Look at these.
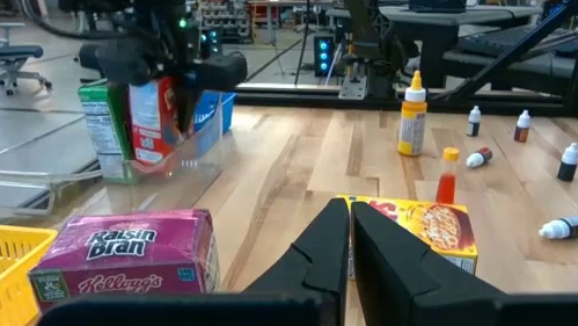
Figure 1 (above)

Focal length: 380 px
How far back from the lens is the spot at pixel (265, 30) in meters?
3.849
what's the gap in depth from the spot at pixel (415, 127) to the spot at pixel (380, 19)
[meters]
0.115
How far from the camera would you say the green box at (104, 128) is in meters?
0.469
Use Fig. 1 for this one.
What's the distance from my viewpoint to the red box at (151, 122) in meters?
0.453
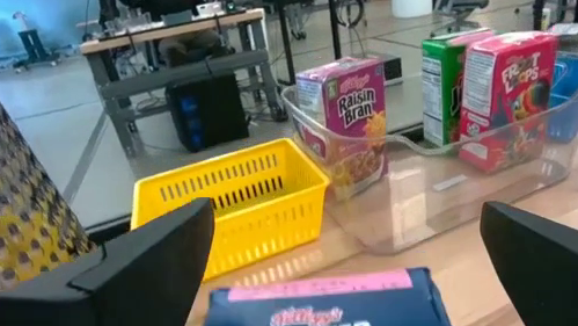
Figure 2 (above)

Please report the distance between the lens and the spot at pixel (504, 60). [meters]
0.306
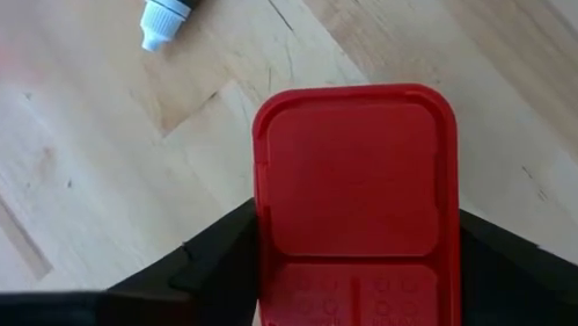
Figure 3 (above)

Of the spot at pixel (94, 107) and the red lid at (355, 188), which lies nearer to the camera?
red lid at (355, 188)
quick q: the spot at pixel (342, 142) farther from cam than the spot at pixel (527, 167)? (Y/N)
N.
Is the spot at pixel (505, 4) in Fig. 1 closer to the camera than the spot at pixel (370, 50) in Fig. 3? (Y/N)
N.
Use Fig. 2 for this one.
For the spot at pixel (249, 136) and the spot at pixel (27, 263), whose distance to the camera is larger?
spot at pixel (249, 136)
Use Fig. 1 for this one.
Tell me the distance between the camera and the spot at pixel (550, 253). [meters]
0.363
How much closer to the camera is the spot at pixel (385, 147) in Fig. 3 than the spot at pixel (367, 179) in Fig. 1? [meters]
0.423
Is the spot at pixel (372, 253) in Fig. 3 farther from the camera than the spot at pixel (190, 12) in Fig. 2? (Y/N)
N.
